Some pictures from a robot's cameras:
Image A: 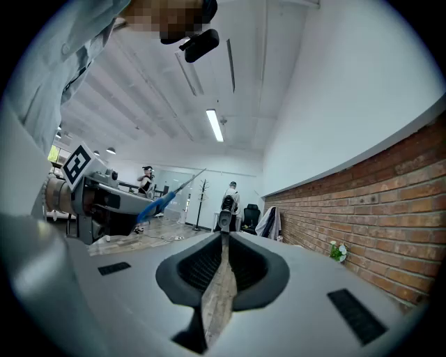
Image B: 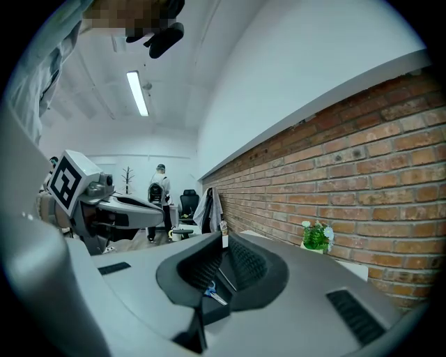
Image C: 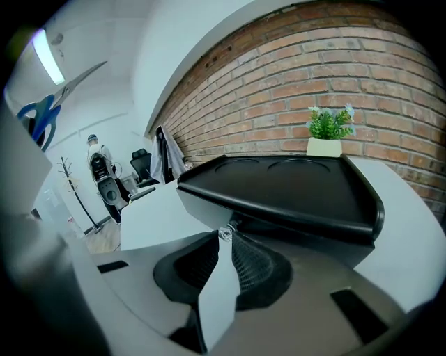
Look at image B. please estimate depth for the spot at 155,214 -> 0.5 feet or so.
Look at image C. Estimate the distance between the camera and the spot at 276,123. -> 1.4 feet.
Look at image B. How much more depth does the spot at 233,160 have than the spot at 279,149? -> That's about 2.0 feet.
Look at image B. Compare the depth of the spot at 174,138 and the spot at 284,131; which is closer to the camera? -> The closer one is the spot at 284,131.
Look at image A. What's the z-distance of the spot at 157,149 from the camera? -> About 14.8 feet from the camera.
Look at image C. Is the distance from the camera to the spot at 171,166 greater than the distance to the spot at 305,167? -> Yep
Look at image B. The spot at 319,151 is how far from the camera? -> That's 1.3 feet.
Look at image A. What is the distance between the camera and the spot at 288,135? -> Depth: 4.9 feet.
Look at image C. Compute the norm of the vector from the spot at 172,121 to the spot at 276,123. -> Straight line: 3.7 feet.
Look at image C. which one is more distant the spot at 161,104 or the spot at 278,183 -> The spot at 161,104 is the more distant one.
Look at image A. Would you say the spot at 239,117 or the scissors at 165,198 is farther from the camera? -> The spot at 239,117 lies farther out.
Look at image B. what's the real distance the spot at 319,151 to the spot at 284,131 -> 0.9 feet or so.
